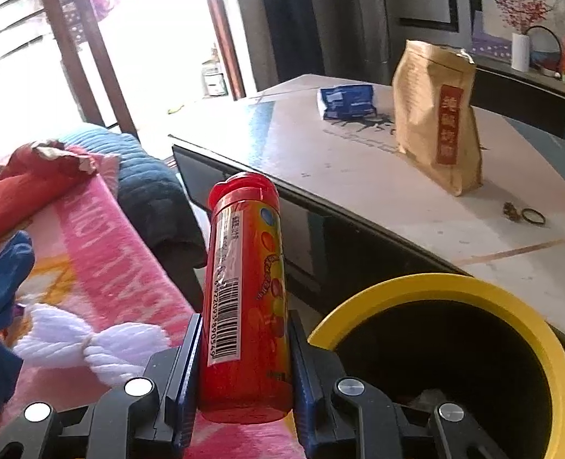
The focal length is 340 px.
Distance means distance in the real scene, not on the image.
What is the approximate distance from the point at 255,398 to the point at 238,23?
1.83 m

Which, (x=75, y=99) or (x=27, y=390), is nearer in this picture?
(x=27, y=390)

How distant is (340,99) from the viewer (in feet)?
2.86

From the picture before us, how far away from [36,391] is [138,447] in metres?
0.24

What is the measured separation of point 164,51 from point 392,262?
2.44m

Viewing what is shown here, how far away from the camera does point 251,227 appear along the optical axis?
11.7 cm

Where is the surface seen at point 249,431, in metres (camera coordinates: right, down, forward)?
(-0.018, 0.125, 0.181)

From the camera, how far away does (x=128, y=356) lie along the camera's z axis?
192mm

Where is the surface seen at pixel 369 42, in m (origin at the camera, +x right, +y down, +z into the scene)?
(0.564, -1.139, 1.786)

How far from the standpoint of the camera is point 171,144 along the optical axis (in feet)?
3.29

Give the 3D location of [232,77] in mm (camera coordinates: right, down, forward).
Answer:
(-276, -912, 1851)

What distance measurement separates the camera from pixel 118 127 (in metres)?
1.56

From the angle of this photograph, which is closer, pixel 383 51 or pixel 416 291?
pixel 416 291

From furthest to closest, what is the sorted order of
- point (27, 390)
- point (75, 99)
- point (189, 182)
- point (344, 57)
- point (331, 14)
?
point (344, 57) > point (331, 14) > point (75, 99) > point (189, 182) > point (27, 390)

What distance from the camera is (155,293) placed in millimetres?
285

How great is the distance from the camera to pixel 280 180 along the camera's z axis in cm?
67.2

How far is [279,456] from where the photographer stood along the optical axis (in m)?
0.17

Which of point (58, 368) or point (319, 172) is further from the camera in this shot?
point (319, 172)

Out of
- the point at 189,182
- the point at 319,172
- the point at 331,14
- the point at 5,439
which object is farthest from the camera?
the point at 331,14

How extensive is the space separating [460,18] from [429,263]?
6.375 feet

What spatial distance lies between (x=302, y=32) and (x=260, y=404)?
2009 mm

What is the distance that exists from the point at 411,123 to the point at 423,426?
1.979 feet

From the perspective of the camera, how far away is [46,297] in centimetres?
29.6
